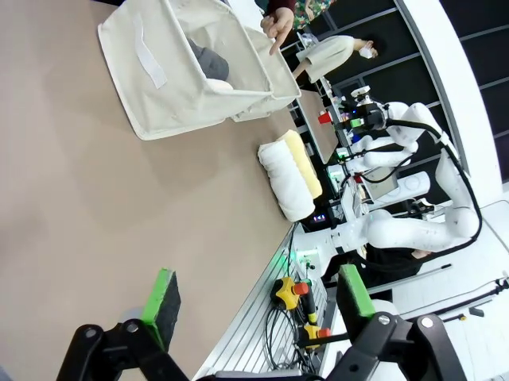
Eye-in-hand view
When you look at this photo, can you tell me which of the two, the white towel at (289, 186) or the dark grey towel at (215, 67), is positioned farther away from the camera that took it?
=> white towel
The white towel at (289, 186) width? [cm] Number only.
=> 8.1
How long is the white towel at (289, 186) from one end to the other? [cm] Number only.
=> 20.7
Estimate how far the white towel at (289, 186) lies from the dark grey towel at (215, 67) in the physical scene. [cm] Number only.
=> 33.9
